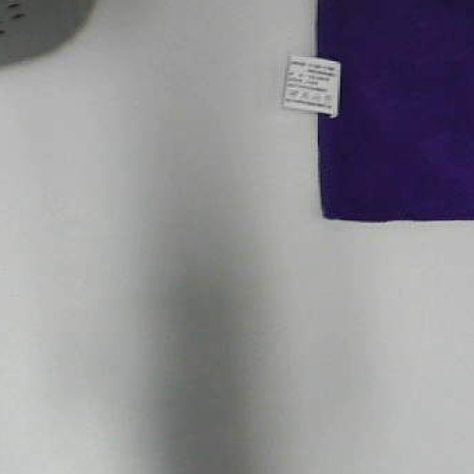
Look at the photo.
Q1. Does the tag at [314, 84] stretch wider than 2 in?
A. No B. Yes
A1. A.

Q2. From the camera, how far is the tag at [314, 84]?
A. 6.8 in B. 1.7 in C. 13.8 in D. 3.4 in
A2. C.

